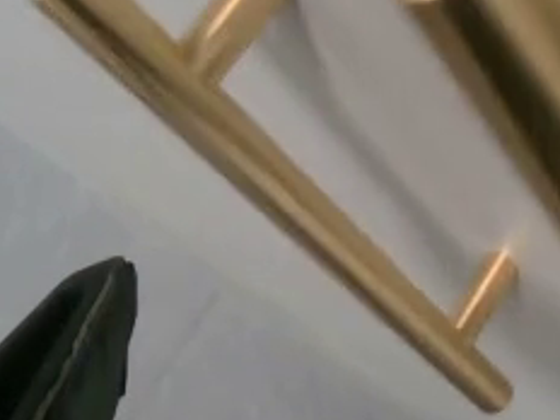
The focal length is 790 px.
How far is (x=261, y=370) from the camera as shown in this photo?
2.072 feet

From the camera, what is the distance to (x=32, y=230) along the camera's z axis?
0.526m

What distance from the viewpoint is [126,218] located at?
0.554 meters

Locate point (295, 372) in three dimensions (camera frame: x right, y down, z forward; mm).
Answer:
(15, 134, 648)

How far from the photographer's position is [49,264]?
21.00 inches

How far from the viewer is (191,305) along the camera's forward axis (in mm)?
590

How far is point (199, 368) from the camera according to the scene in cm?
60.0

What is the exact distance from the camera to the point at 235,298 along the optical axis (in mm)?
606

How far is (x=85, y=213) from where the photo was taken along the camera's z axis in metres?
0.540

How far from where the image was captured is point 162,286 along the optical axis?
577 millimetres
